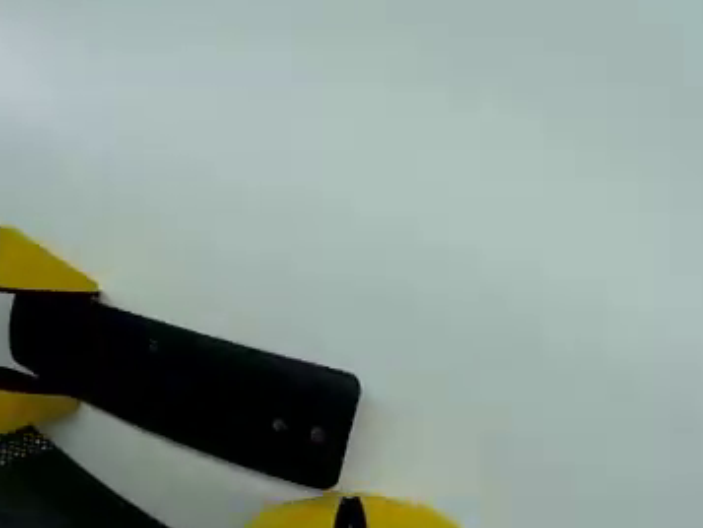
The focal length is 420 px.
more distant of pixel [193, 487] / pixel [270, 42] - pixel [270, 42]
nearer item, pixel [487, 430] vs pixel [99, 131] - pixel [487, 430]
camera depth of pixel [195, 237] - 6 inches
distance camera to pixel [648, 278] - 5 inches
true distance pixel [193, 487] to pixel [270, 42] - 7 inches
